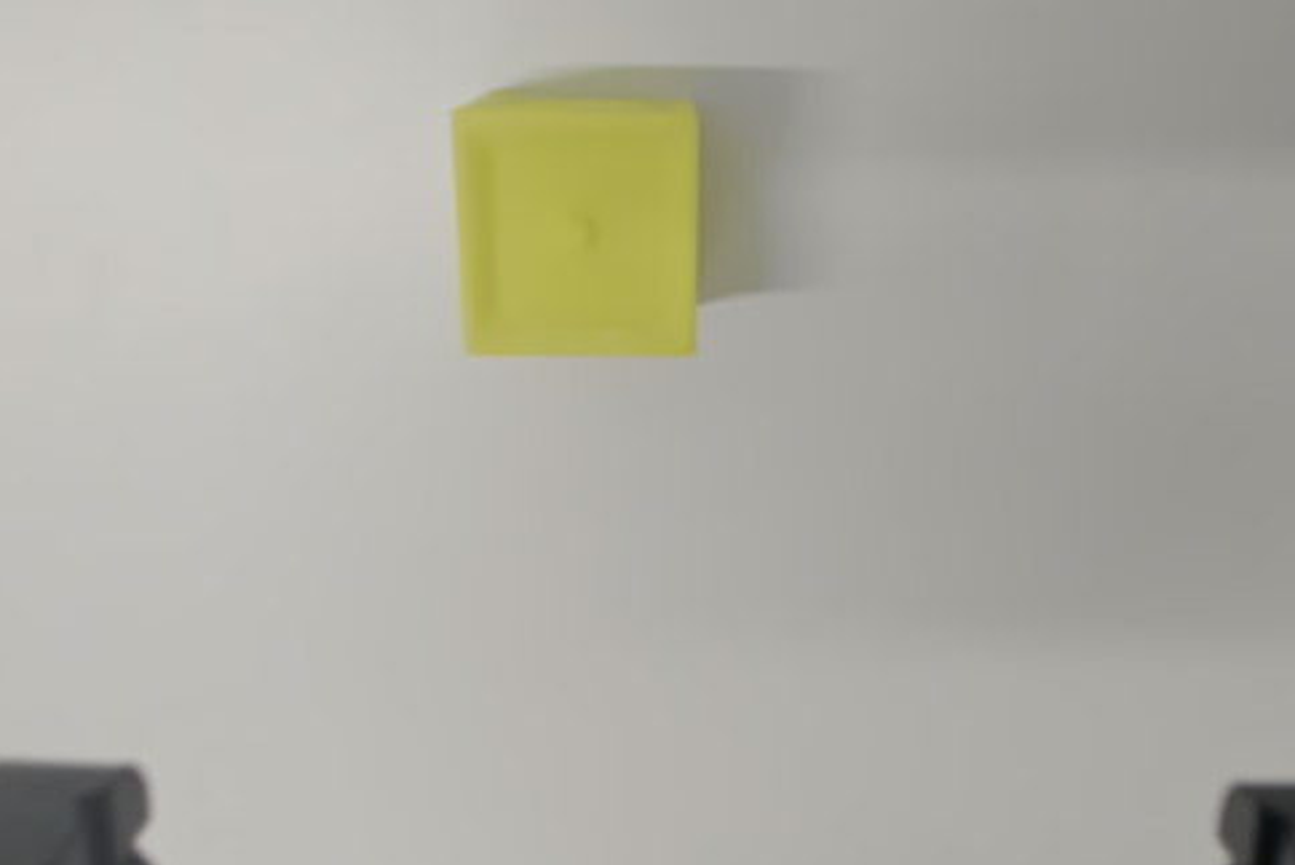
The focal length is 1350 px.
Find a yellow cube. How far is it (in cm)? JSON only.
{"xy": [576, 191], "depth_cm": 30.1}
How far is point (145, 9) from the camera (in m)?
0.339
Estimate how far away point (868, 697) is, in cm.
39.4
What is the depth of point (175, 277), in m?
0.358
